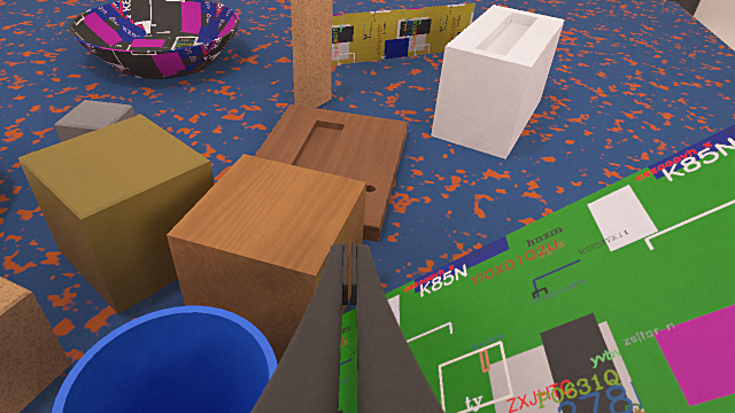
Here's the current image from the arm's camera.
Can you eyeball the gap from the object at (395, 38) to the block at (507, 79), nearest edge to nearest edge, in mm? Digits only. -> 60
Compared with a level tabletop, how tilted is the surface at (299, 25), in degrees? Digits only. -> 90
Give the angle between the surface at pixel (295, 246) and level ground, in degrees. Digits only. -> 0
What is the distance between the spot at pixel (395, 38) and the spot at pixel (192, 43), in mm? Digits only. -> 156
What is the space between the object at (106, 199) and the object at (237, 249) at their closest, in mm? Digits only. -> 10
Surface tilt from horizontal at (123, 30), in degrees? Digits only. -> 50
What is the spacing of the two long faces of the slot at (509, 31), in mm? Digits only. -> 17
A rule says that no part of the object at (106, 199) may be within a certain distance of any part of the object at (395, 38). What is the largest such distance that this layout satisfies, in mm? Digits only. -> 173
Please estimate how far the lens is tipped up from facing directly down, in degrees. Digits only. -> 51
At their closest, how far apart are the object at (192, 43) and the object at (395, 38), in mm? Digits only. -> 43
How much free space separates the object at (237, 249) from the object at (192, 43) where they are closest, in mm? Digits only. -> 165
